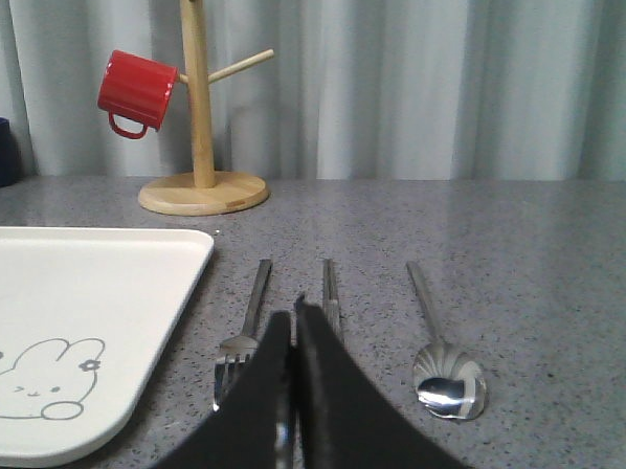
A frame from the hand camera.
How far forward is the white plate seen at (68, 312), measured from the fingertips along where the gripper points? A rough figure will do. Around 21 cm
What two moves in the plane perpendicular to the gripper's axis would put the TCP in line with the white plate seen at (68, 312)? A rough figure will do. 15 cm to the left / 12 cm down
